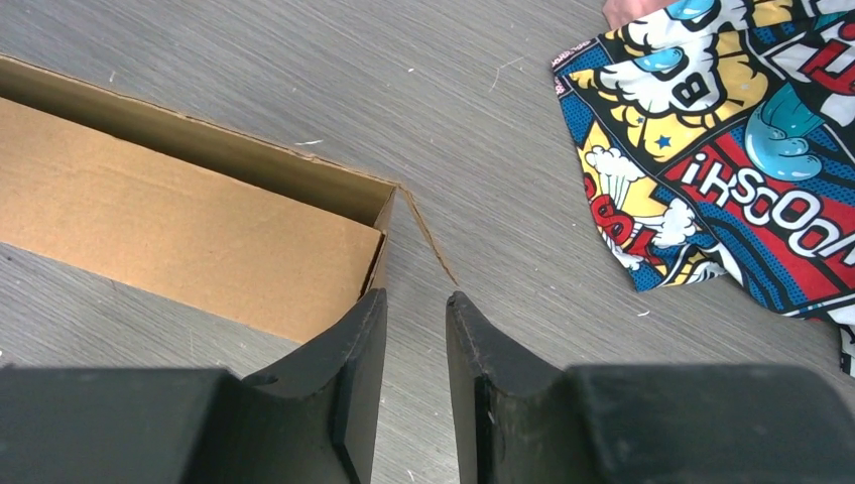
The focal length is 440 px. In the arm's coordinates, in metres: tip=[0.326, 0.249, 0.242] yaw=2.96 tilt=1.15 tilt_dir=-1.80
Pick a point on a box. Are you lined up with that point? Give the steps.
Box: pixel (191, 211)
Where the gripper would land, going straight down: (389, 342)
Error right in the image: about -0.096 m
Error up in the image: about 0.044 m
Image right, in the arm's axes = (cos(yaw), sin(yaw)) = (cos(2.96), sin(2.96)) = (-0.984, 0.181)
Image up, in the arm's axes = (-sin(yaw), cos(yaw)) = (-0.181, -0.984)
Move = error right * image right + error up * image up = -0.096 * (-0.984, 0.181) + 0.044 * (-0.181, -0.984) = (0.087, -0.061) m
Goal = tip + move = (0.326, 0.249) + (0.087, -0.061) = (0.413, 0.188) m
Distance to move = sqrt(0.087^2 + (-0.061)^2) = 0.106 m
Lined up (within 0.02 m)? 0.106 >= 0.02, so no
